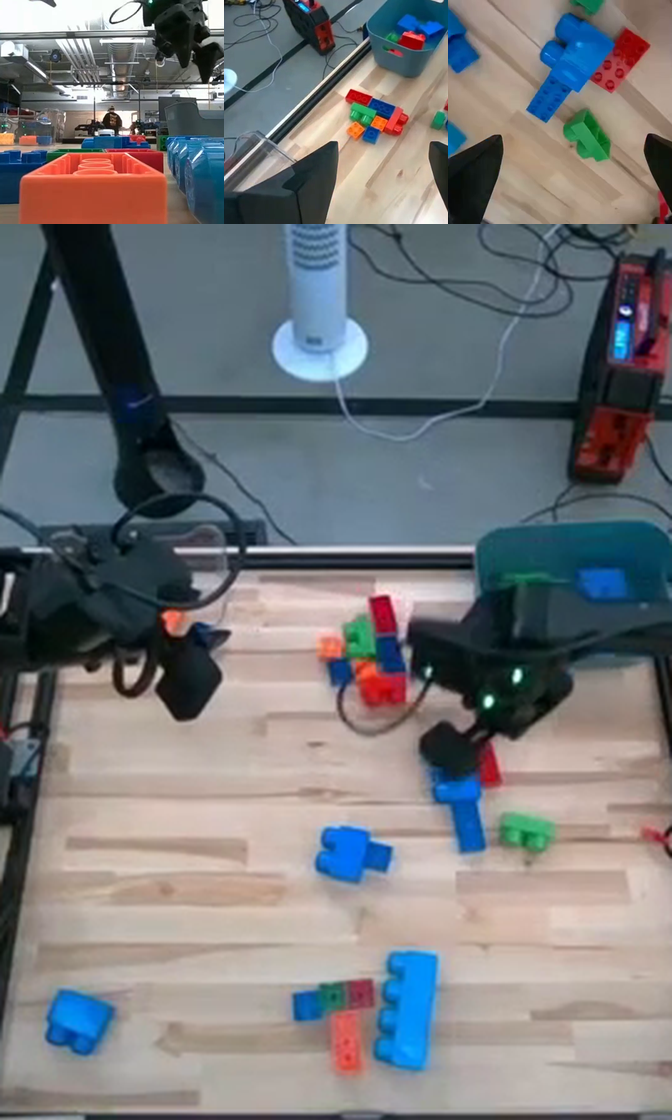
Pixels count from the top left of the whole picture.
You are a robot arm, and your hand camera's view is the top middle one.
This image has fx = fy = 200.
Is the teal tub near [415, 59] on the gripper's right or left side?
It's right for the teal tub near [415, 59].

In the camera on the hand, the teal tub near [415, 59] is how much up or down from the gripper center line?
0.5 inches up.

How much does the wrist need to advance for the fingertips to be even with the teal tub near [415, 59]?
16.2 inches more.

